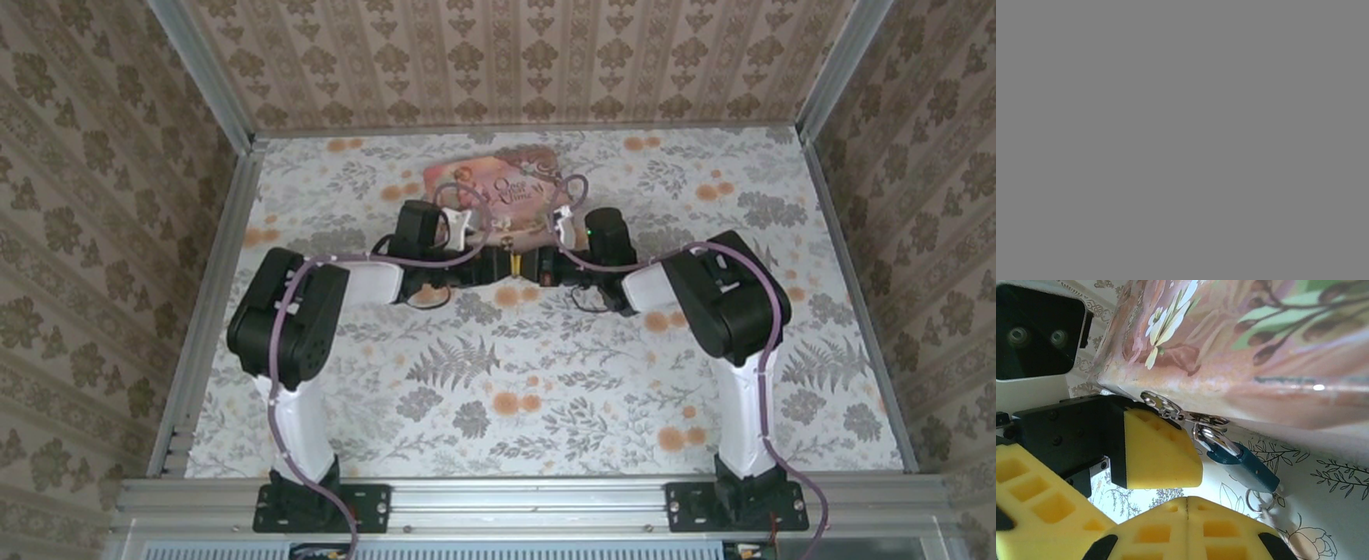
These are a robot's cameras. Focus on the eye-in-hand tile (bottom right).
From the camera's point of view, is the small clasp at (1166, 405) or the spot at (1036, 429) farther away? The spot at (1036, 429).
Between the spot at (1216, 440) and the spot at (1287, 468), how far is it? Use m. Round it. 0.04 m.
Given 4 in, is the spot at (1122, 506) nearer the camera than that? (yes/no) No.
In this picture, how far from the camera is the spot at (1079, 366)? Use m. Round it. 0.60 m.
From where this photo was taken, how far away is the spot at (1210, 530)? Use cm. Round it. 7 cm.
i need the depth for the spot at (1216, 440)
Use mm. 101 mm.
